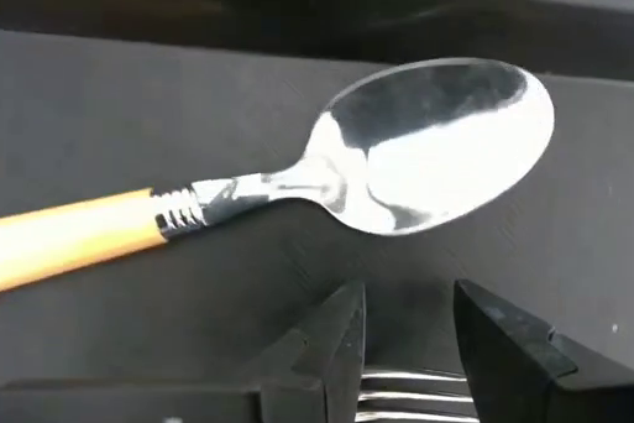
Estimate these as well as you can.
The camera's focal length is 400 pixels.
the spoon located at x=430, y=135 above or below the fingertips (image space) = Above.
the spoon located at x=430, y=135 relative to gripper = 4 millimeters to the right; 40 millimeters up; 18 millimeters forward.
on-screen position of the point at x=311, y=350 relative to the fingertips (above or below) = Below.
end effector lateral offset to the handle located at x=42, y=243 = 87 millimeters to the left.
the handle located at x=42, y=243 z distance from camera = 90 millimeters.
